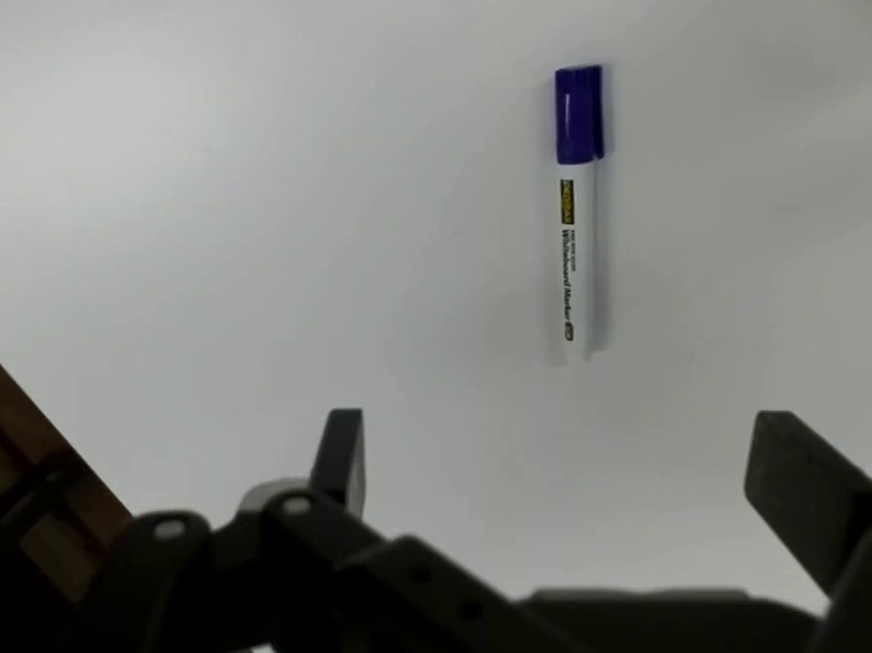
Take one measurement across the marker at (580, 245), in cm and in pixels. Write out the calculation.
Real size ≈ 13.0 cm
Edges: (578, 67), (582, 360)
Apparent size = √((582 − 578)² + (360 − 67)²) = 293 px
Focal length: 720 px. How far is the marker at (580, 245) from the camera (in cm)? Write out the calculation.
Distance = focal length × real size ÷ apparent size = 720 × 13.0 ÷ 293 = 31.9 cm
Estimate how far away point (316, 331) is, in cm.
37.8
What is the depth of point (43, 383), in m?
0.431
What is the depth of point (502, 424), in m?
0.381
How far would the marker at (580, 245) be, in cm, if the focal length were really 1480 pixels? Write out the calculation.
Distance = focal length × real size ÷ apparent size = 1480 × 13.0 ÷ 293 = 65.7 cm
